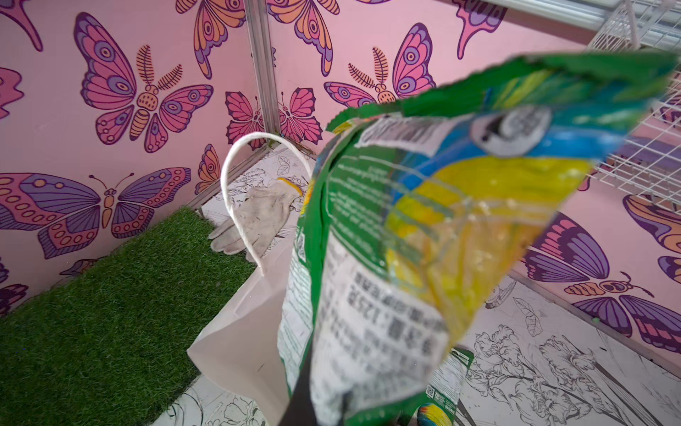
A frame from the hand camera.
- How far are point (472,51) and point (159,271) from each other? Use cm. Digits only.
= 61.6
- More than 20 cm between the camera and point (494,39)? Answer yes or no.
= yes
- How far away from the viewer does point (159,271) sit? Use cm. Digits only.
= 43.7
